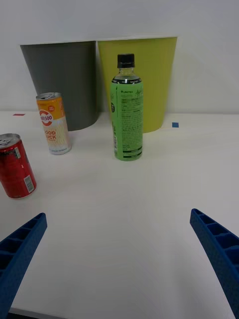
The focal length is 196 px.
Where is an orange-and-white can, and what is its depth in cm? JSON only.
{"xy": [53, 123], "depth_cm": 42.2}
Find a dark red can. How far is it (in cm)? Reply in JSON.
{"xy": [16, 166], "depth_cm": 31.0}
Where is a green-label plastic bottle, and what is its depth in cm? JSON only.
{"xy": [127, 115], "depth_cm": 37.0}
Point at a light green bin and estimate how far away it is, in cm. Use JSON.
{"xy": [149, 79], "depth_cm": 45.9}
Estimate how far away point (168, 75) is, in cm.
49.3
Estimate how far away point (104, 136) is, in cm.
53.9
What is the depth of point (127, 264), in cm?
23.8
